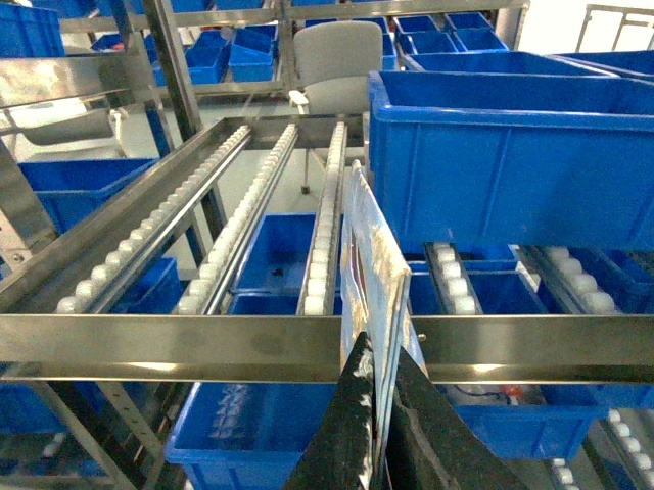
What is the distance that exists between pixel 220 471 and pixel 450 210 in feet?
1.975

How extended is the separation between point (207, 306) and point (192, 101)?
0.700 meters

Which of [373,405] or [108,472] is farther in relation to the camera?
[108,472]

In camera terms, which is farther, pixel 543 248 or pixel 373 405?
pixel 543 248

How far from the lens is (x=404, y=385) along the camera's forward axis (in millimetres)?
75

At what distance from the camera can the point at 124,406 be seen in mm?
771

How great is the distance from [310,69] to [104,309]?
58.40 inches

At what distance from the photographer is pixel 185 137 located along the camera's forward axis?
104.3 centimetres

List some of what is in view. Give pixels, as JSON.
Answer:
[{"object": "flower gift bag", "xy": [370, 271]}, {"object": "grey chair", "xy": [337, 61]}]

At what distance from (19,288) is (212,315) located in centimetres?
24.4

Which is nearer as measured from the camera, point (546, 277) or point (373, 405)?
point (373, 405)

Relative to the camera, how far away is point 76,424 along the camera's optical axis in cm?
75.3

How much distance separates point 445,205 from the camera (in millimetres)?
519

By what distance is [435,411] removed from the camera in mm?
69

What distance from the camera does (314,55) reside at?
1699mm

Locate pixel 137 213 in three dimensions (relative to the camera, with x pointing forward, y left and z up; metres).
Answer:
(0.758, 0.374, 0.078)

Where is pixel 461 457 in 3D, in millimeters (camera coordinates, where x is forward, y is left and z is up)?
(62, -18, -31)

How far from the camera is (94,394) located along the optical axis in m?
0.790
